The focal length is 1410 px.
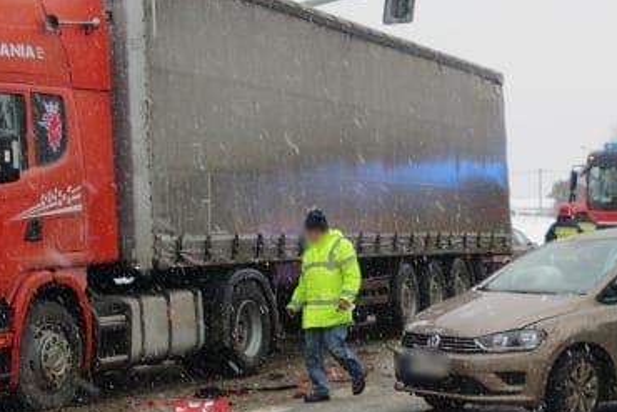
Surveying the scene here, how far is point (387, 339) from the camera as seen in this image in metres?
20.1

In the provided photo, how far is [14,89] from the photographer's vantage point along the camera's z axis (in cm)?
1153

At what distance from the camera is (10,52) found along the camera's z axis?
11.6m

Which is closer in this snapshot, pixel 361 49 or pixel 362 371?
pixel 362 371

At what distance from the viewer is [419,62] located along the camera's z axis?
69.3 ft

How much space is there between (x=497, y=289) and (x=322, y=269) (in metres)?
1.62

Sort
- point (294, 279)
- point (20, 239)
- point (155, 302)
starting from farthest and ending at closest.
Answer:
point (294, 279) > point (155, 302) > point (20, 239)

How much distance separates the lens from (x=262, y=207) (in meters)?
15.5

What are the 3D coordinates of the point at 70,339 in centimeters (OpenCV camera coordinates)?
(-207, 116, 1225)

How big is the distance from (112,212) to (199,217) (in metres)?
1.40

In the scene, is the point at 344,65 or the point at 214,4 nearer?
the point at 214,4

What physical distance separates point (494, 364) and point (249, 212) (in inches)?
204

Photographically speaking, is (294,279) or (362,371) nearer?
(362,371)

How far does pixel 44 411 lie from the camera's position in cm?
1184

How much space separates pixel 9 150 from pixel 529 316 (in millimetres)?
4243

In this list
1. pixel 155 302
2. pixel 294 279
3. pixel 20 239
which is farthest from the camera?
pixel 294 279

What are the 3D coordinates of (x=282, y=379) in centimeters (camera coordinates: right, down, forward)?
(-27, 180, 1464)

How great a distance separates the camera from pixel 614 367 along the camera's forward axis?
35.8 ft

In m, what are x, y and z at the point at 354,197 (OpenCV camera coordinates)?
(0.59, -0.11, 18.16)

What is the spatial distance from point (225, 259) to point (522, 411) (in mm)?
3985

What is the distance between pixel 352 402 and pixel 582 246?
243cm

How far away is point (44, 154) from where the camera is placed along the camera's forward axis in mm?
11827

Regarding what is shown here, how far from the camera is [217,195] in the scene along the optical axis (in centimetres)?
1446
